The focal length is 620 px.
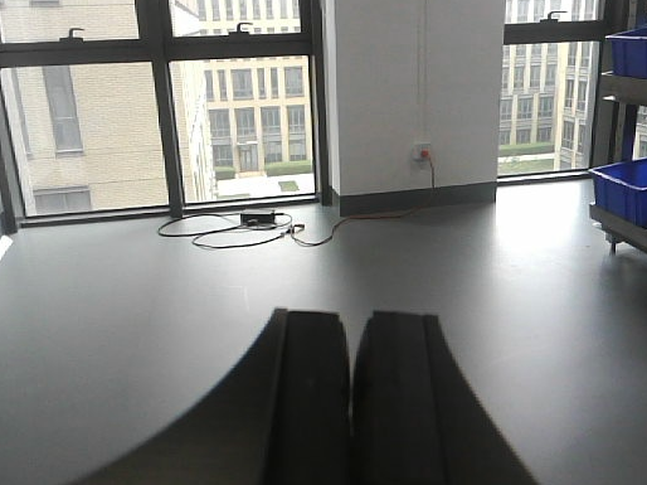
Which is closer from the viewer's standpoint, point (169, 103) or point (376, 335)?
point (376, 335)

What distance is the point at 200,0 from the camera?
3095 millimetres

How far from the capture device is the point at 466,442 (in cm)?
8.5

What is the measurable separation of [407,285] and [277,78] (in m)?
1.499

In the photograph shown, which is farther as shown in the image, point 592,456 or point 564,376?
point 564,376

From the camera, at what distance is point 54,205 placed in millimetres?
3298

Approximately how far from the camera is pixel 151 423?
163.2cm

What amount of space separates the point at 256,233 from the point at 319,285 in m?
0.704

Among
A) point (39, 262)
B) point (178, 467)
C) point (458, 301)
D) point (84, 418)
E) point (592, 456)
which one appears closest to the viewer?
point (178, 467)

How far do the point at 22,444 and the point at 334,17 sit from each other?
7.074 ft

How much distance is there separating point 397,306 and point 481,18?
1.626 m

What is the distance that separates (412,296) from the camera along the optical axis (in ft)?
7.323

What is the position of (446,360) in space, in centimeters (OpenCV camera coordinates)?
(2.1, 2.0, 10.4)

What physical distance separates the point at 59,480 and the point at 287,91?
7.567 ft

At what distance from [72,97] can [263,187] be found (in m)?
1.066

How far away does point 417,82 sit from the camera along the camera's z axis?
9.877ft

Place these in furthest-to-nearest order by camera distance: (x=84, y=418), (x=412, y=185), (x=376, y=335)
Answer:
(x=412, y=185), (x=84, y=418), (x=376, y=335)

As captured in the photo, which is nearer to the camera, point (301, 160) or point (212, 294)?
point (212, 294)

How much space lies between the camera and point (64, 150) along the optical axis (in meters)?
3.228

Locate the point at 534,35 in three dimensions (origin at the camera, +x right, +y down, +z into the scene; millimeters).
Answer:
(1152, -1129, 3342)

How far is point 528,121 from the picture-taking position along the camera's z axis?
3.489 meters

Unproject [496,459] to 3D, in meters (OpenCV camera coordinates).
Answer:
(0.023, 0.028, 0.082)

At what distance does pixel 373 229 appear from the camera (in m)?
2.924
